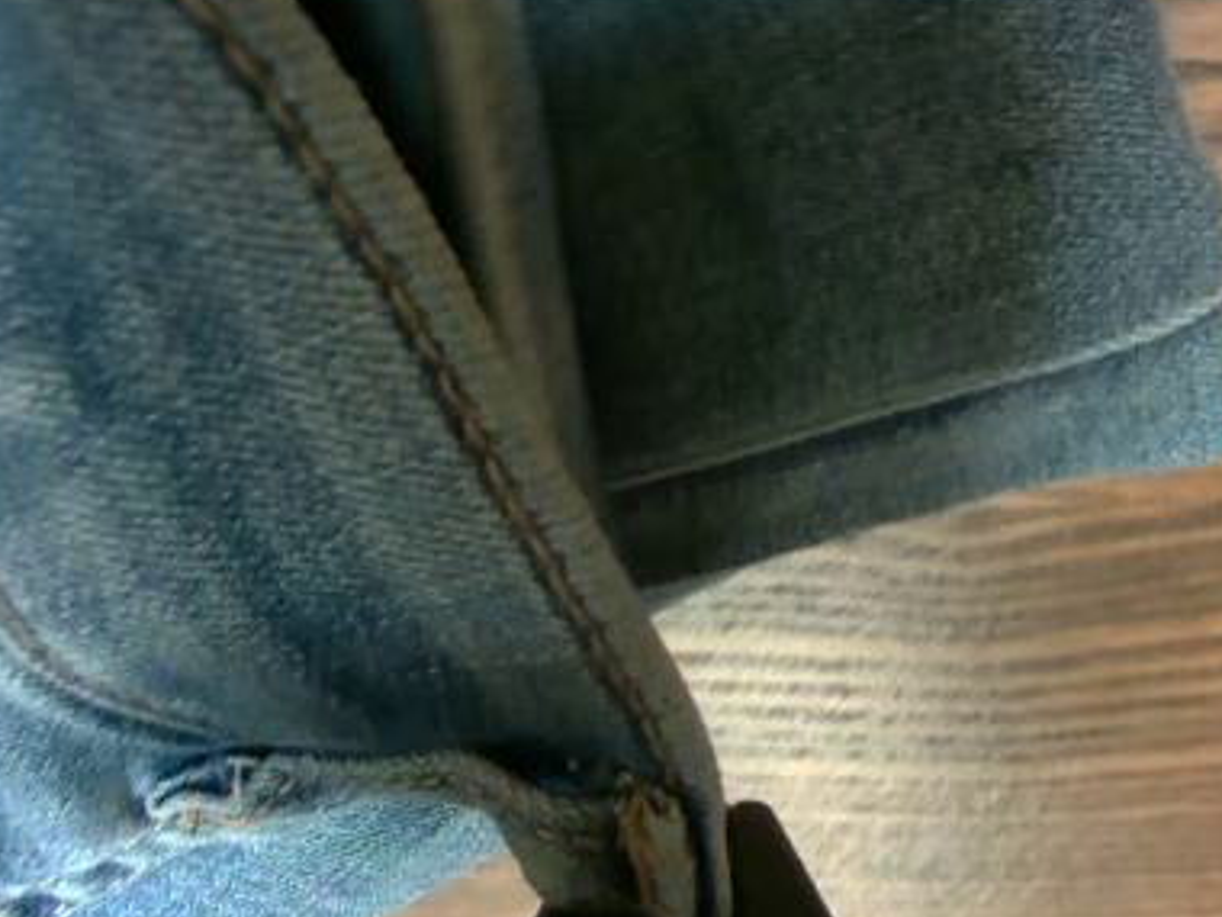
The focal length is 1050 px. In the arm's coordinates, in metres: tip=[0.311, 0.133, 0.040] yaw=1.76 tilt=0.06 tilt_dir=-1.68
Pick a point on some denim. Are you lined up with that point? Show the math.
Denim: at (229, 384)
Where the gripper would land: (705, 598)
Error right in the image ~ -0.059 m
Error up in the image ~ 0.029 m
Image right, in the arm's axes = (cos(yaw), sin(yaw)) = (cos(1.76), sin(1.76)) = (-0.188, 0.982)
Image up, in the arm's axes = (-sin(yaw), cos(yaw)) = (-0.982, -0.188)
Move = error right * image right + error up * image up = -0.059 * (-0.188, 0.982) + 0.029 * (-0.982, -0.188) = (-0.017, -0.063) m
Goal = tip + move = (0.311, 0.133) + (-0.017, -0.063) = (0.294, 0.070) m
Distance to move = sqrt((-0.017)**2 + (-0.063)**2) = 0.065 m
Lined up (within 0.02 m)? 0.065 >= 0.02, so no
